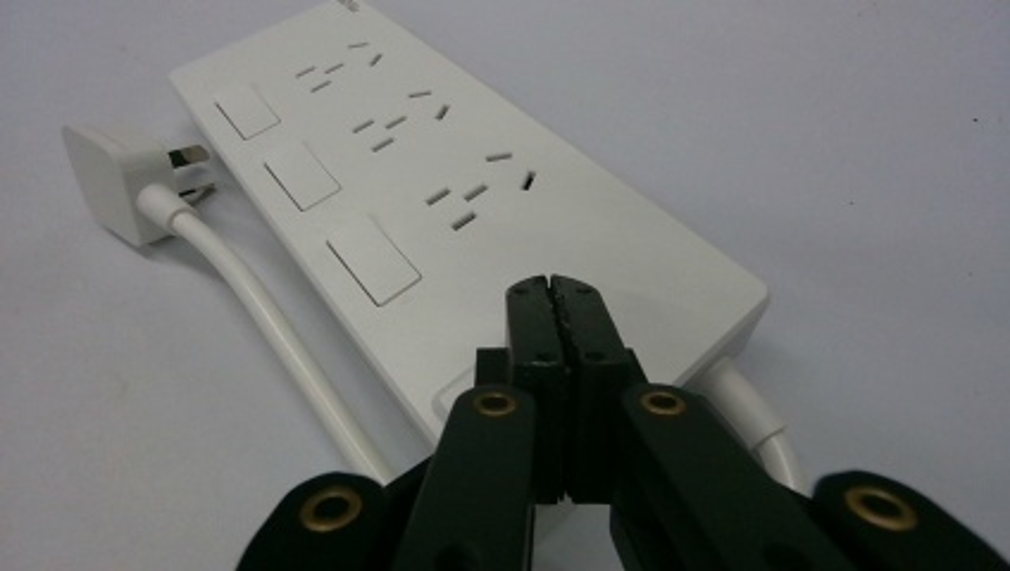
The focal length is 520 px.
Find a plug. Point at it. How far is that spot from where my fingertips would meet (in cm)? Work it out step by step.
Where the fingertips would meet: at (545, 315), depth ≈ 11.2 cm
Plug: at (120, 160), depth ≈ 15.6 cm
Forward = object depth - fingertip depth = 15.6 - 11.2 = 4.4 cm
Right of the fingertips ≈ -12.5 cm
Down from the fingertips ≈ -4.4 cm
Distance = √(forward² + right² + down²) = √(4.4² + (-12.5)² + (-4.4)²) = 14.0 cm
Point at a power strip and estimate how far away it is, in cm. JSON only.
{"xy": [429, 201], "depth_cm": 15.0}
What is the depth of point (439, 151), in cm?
16.1
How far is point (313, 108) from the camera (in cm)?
17.9
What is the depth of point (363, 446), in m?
0.123
